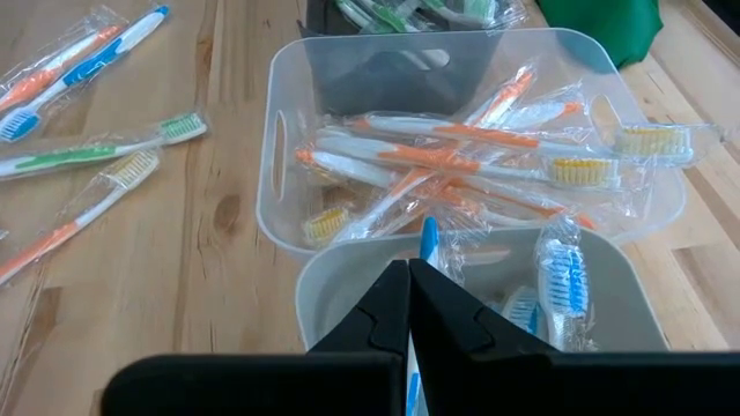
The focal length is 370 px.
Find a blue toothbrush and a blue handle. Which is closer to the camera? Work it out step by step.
Blue toothbrush: pixel (19, 123), depth ~ 27.9 cm
Blue handle: pixel (90, 65), depth ~ 31.5 cm
Compare the depths: 27.9 < 31.5
Closer to the camera: blue toothbrush
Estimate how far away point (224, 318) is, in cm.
21.7
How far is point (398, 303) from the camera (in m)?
0.074
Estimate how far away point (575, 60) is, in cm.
23.2
